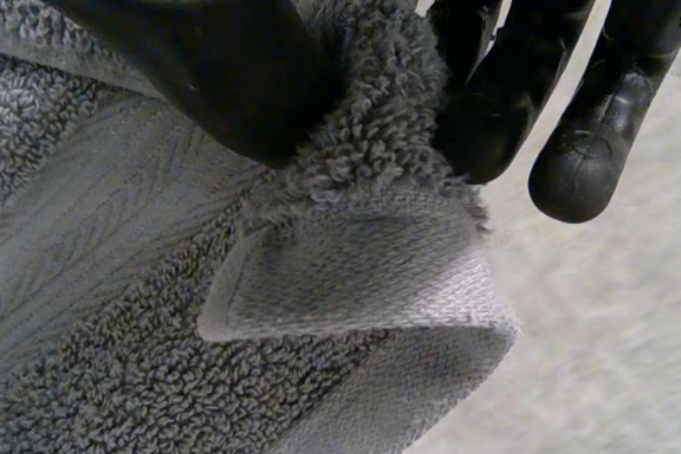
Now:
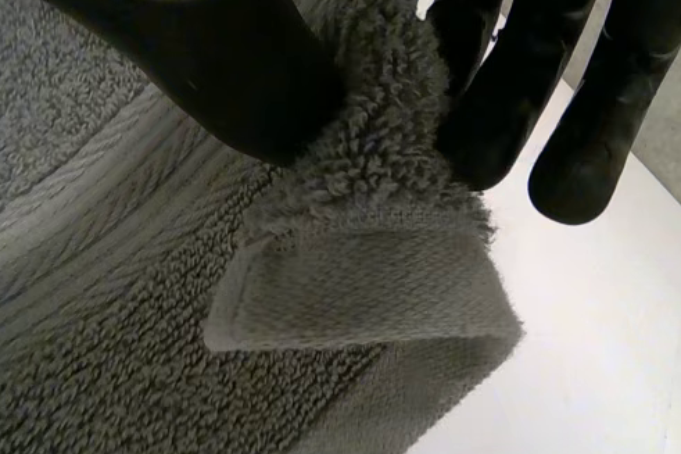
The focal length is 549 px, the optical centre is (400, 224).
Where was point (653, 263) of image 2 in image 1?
out of view
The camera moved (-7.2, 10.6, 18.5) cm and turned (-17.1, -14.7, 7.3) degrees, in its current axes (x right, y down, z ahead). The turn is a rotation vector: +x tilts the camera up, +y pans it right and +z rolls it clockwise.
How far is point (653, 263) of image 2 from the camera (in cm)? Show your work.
Same point in image 1: out of view, so can't triangulate
Depth: about 44.0 cm
